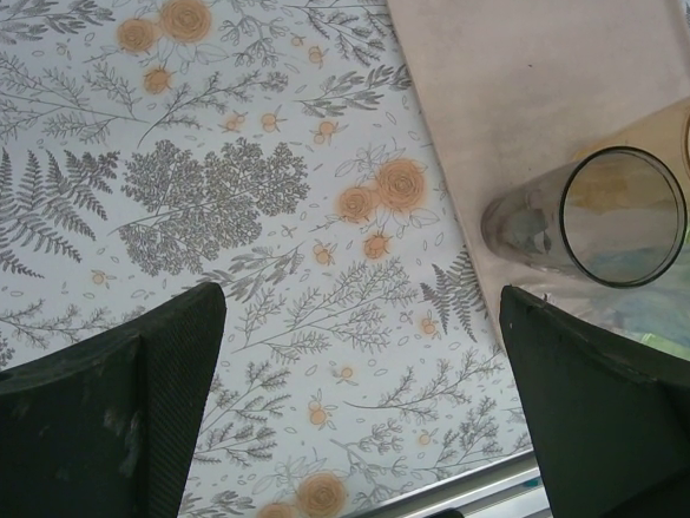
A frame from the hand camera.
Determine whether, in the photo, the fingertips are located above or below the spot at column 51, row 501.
The fingertips appear above the spot at column 51, row 501 in the photo.
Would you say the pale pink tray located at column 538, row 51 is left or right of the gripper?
Right!
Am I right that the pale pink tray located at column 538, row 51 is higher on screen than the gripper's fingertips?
Yes.
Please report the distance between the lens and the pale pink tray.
Depth: 412 mm.
